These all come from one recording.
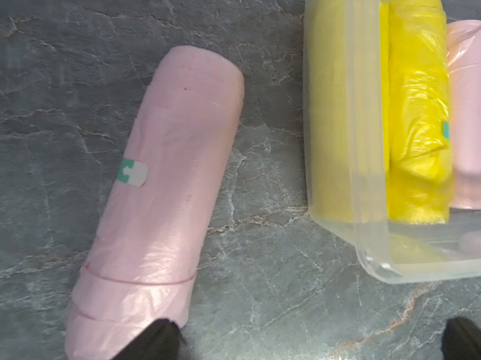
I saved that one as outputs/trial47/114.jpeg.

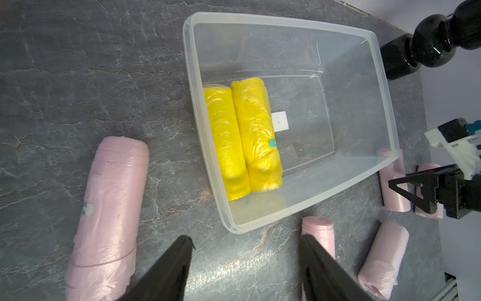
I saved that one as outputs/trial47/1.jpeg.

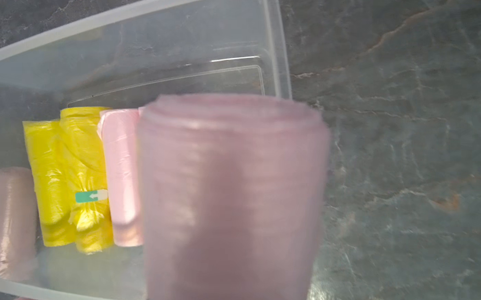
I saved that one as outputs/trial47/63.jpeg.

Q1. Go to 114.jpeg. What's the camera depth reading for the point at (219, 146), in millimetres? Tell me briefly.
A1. Roughly 161 millimeters from the viewpoint.

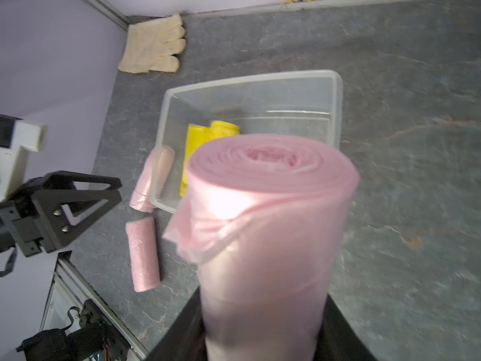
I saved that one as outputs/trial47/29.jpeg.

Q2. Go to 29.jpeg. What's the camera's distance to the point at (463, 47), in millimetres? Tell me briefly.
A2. Depth: 228 millimeters.

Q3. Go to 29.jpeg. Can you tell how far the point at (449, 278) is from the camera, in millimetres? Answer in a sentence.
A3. It's roughly 221 millimeters from the lens.

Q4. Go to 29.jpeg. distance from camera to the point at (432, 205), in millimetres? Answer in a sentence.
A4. It's 233 millimeters away.

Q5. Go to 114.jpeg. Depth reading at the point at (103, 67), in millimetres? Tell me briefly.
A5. Close to 190 millimeters.

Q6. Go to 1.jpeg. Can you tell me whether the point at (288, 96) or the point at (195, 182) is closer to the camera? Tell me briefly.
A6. Looks like the point at (195, 182).

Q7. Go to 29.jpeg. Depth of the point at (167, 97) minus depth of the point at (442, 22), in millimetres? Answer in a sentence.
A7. That's about 124 millimeters.

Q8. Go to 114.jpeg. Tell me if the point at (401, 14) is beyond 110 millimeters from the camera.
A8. Yes

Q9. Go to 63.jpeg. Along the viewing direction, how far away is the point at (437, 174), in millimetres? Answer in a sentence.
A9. I'd estimate 198 millimeters.

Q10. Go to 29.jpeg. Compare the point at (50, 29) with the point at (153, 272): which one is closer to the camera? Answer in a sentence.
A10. The point at (153, 272) sits closer.

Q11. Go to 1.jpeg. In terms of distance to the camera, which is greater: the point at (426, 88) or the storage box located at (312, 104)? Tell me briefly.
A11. Probably the point at (426, 88).

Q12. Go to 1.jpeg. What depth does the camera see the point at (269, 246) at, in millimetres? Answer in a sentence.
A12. That's 267 millimeters.

